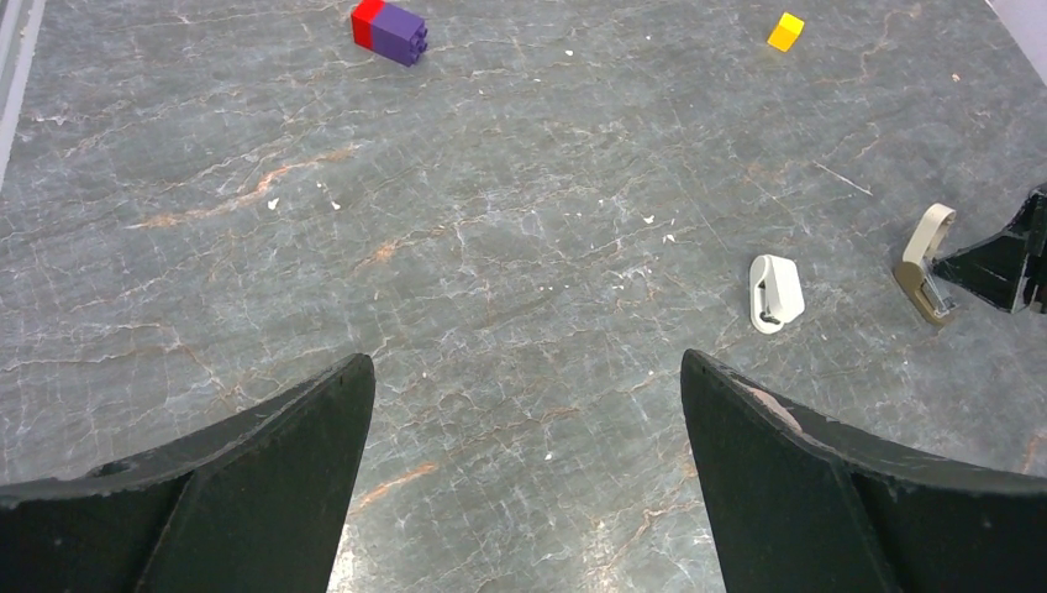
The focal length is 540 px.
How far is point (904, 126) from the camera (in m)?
0.594
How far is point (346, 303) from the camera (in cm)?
39.7
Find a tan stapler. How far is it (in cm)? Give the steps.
Pixel: (936, 305)
Edges: (924, 214), (924, 316)
Apparent size = 316 − 214 = 102 px
True size ≈ 9.5 cm
Distance from the camera = focal length × true size / apparent size = 540 × 9.5 / 102 = 50.3 cm
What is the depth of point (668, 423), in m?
0.406
